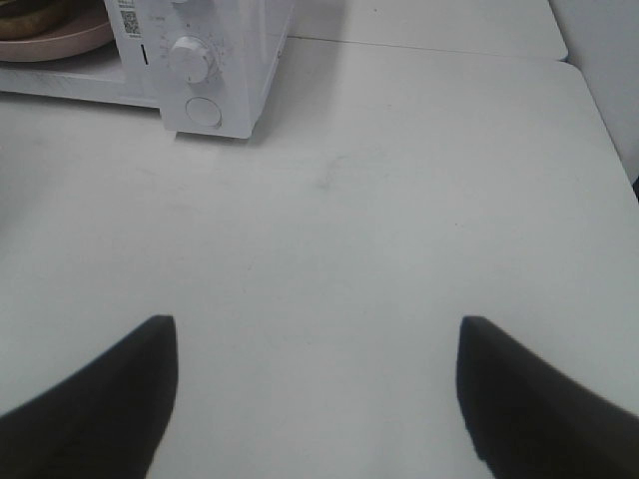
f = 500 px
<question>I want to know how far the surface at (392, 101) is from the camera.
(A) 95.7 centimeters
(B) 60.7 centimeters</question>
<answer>B</answer>
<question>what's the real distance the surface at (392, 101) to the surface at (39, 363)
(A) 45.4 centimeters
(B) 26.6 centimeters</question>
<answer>A</answer>
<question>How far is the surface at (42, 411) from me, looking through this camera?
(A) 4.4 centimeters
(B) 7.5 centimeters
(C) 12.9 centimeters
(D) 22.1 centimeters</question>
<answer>B</answer>
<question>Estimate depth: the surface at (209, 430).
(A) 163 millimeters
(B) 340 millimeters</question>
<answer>B</answer>
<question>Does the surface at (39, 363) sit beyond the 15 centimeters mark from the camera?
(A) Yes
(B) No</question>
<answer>A</answer>
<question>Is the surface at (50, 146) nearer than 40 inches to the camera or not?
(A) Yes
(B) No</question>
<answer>A</answer>
